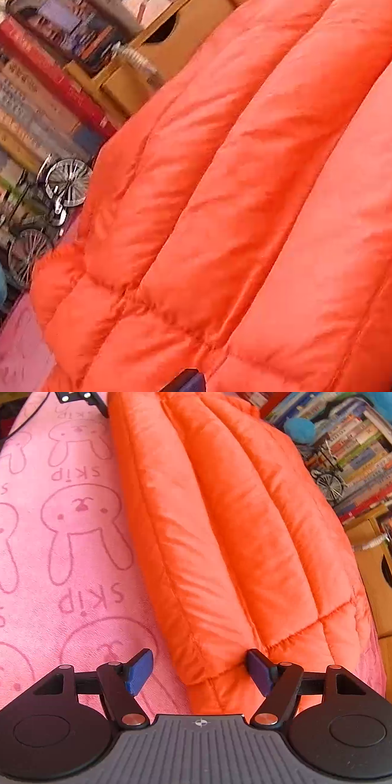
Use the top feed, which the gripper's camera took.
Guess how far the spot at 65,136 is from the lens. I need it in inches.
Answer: about 21.4 in
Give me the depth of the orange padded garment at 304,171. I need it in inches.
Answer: about 7.3 in
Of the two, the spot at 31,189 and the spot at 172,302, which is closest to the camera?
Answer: the spot at 172,302
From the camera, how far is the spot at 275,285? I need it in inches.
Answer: about 6.1 in
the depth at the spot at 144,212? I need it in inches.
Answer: about 8.2 in
